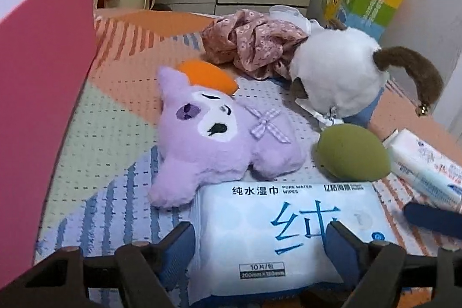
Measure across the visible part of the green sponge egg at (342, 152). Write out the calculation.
True span: about 5.2 cm
Opposite edges: (314, 152), (388, 153)
Apparent span = sqrt((388 - 314)^2 + (153 - 152)^2) = 74 px
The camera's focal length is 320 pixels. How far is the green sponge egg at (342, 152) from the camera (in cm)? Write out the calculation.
Distance from the camera = focal length * true span / apparent span = 320 * 5.2 / 74 = 22.5 cm
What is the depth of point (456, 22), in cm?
52.8
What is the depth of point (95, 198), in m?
0.176
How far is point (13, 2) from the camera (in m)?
0.222
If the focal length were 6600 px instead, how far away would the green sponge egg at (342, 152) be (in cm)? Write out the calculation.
Distance from the camera = focal length * true span / apparent span = 6600 * 5.2 / 74 = 463.8 cm
